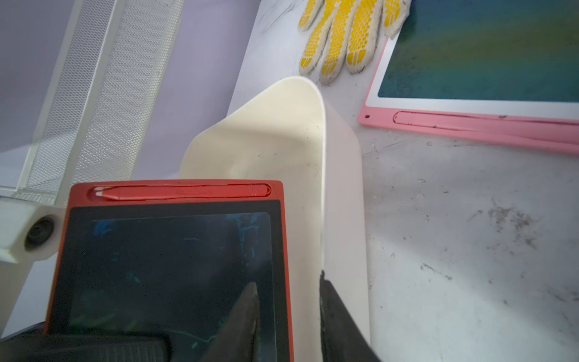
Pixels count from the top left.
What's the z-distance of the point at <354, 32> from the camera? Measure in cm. 21.5
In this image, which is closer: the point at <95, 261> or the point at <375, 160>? point at <95, 261>
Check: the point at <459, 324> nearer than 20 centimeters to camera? Yep.
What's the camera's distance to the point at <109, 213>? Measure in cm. 13.8
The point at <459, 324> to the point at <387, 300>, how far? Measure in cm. 4.0
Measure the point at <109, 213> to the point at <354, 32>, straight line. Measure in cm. 26.5
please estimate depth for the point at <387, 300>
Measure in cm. 15.0
